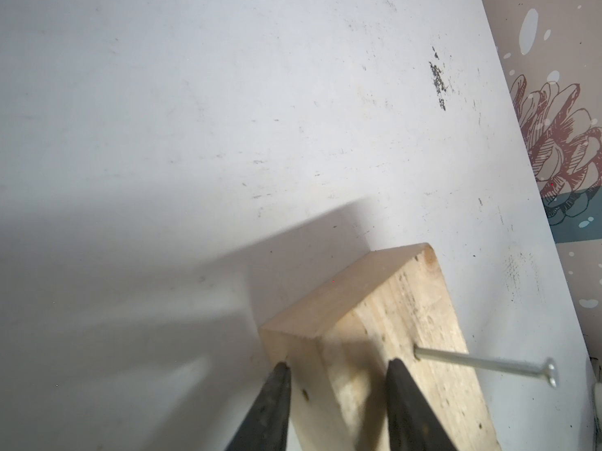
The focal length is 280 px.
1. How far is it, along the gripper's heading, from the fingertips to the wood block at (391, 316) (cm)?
1.4
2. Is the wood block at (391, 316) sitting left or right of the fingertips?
right
